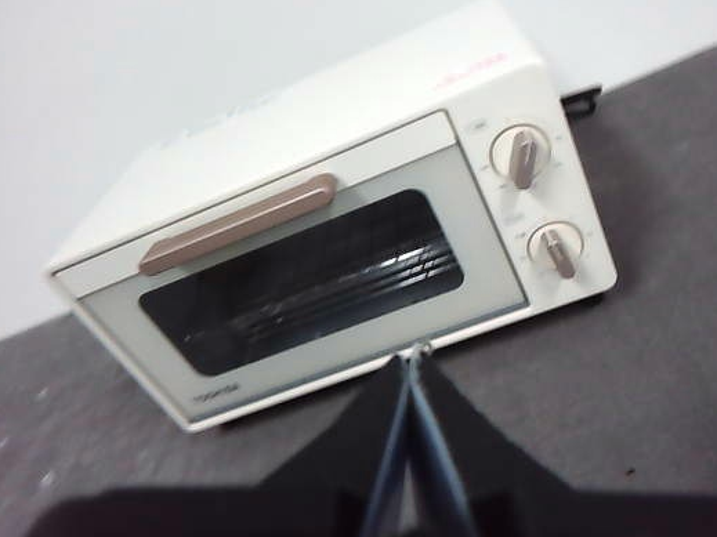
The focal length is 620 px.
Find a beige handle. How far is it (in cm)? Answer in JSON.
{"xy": [315, 193], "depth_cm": 36.5}
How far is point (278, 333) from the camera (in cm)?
46.4
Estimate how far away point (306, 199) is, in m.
0.366
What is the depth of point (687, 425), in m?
0.365
